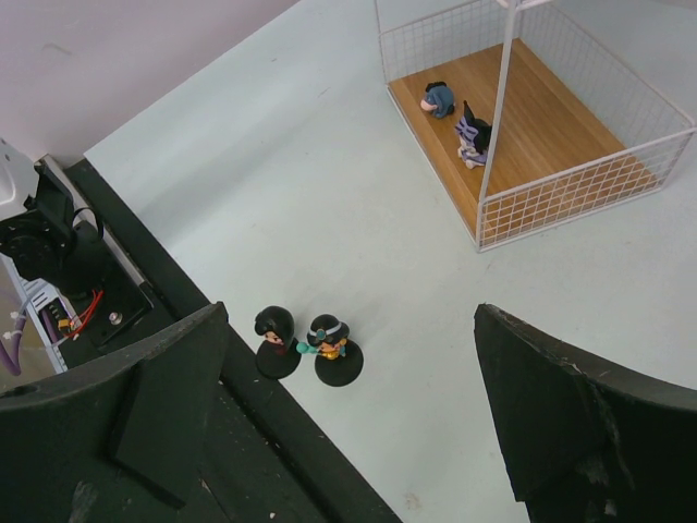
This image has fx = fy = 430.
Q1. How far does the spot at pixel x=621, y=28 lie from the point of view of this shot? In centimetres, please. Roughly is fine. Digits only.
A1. 55

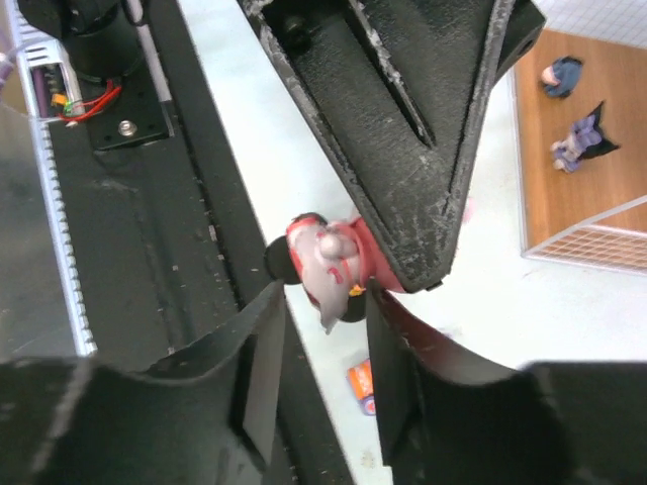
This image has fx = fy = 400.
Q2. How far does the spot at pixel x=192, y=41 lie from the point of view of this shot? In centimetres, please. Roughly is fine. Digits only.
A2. 42

